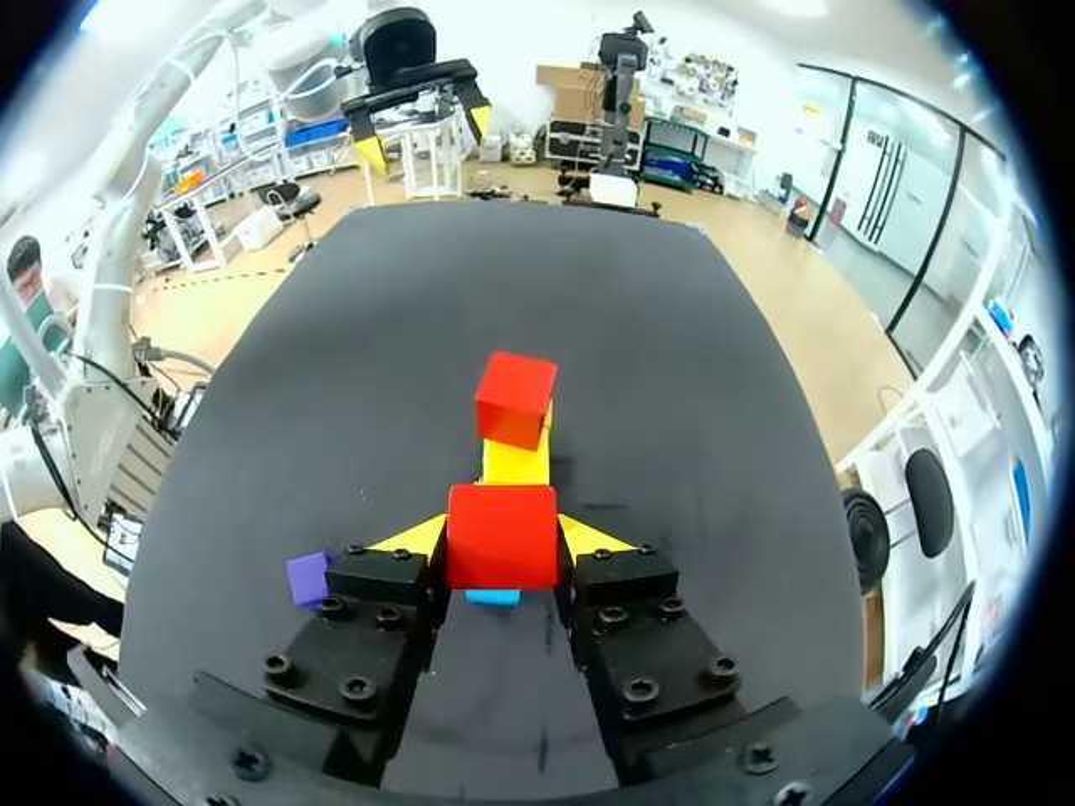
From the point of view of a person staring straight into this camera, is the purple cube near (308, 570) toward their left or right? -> right
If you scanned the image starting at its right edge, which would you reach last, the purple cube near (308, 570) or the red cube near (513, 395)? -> the purple cube
